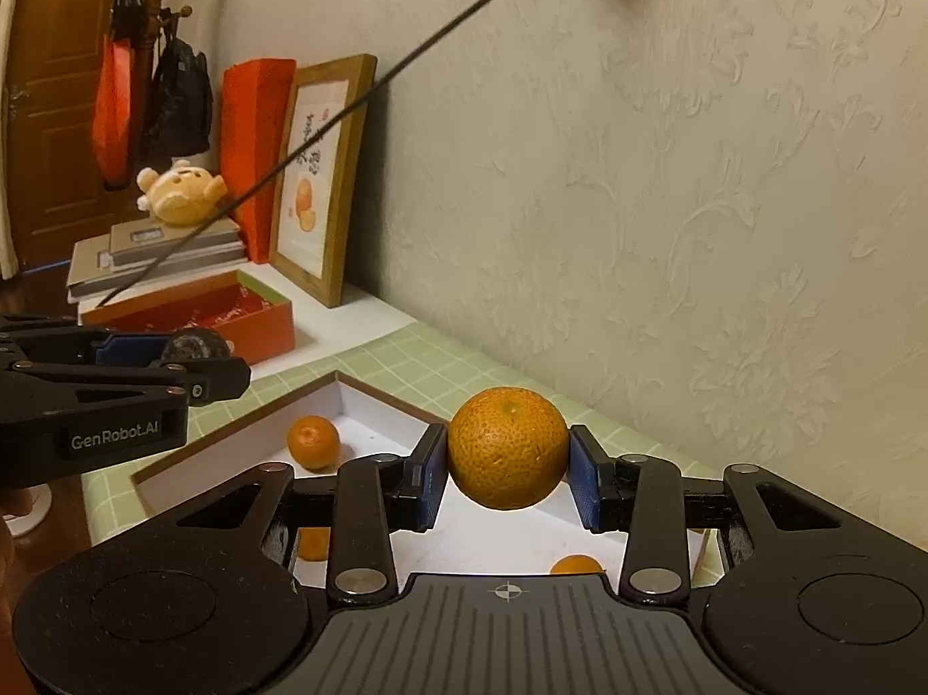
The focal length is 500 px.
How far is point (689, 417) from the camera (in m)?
0.438
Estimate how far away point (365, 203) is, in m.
0.727
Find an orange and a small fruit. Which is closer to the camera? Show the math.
Orange: pixel (507, 438), depth: about 12.7 cm
Small fruit: pixel (581, 562), depth: about 27.9 cm
Depths: 12.7 < 27.9
Closer to the camera: orange
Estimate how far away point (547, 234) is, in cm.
50.7
